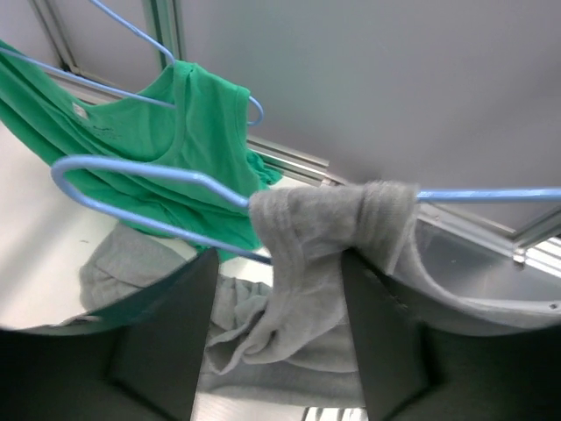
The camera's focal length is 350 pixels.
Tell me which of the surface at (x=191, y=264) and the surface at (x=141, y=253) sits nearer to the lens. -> the surface at (x=191, y=264)
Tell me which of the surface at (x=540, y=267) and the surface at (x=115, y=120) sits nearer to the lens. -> the surface at (x=115, y=120)
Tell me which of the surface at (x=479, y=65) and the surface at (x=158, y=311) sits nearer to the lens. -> the surface at (x=158, y=311)
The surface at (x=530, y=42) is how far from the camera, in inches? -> 15.6 in
